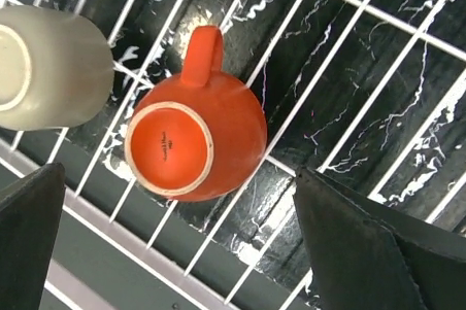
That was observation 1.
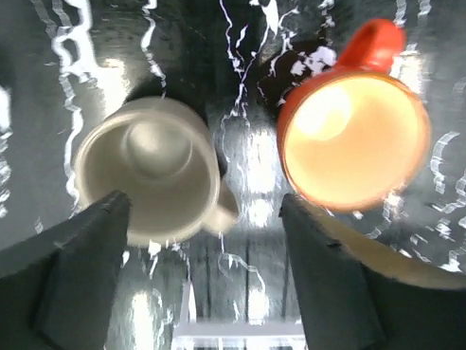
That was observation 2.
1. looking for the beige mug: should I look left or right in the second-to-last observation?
left
